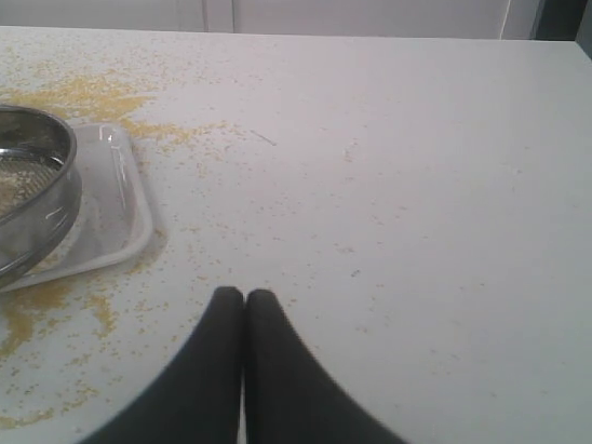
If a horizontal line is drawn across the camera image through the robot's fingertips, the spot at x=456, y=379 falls below it.
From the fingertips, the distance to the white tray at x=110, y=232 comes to 11.3 inches.
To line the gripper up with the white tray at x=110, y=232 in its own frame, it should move 3.7 inches to the left and 3.8 inches down.
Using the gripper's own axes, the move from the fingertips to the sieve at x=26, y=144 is 7.0 inches to the left, 2.1 inches down and 13.1 inches forward.
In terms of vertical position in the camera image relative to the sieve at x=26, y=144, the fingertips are further down.
